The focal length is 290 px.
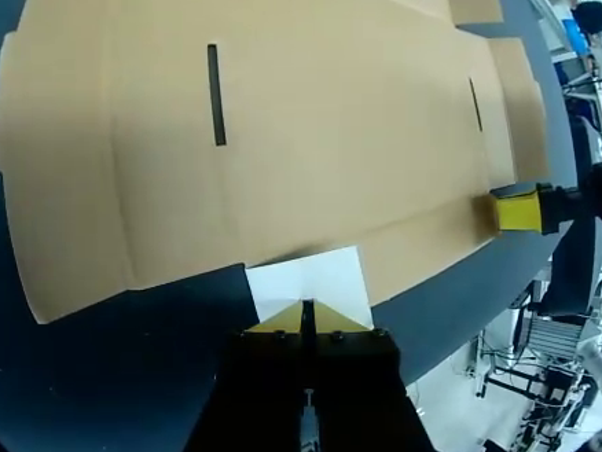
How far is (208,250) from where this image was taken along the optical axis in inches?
4.07

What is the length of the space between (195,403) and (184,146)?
4.19 inches

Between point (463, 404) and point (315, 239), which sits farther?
point (463, 404)

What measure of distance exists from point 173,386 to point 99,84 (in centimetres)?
12.4

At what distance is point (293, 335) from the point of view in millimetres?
84

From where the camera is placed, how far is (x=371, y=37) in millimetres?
134

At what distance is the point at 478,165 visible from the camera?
18.0cm

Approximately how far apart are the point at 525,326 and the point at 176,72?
183.1cm

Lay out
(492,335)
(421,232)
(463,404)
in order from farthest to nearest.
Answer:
(463,404) > (492,335) > (421,232)

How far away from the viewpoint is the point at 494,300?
0.201m

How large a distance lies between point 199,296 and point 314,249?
5.1 centimetres

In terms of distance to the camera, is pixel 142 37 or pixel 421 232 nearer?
pixel 142 37

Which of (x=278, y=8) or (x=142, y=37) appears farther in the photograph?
(x=278, y=8)

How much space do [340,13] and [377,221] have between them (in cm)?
11.5

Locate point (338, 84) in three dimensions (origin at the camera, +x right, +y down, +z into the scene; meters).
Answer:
(0.018, -0.067, 0.125)

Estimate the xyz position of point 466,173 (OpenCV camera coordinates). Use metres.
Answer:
(0.113, -0.034, 0.172)

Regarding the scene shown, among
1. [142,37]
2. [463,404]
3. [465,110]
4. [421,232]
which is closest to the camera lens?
[142,37]

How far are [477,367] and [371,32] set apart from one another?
77.36 inches

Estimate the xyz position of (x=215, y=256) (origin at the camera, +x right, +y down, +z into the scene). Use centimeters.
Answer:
(-3.2, 1.2, 10.4)

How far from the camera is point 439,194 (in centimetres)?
15.8

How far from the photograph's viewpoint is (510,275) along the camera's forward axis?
215mm

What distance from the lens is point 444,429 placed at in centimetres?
148.5

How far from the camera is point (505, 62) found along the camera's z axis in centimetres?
18.6
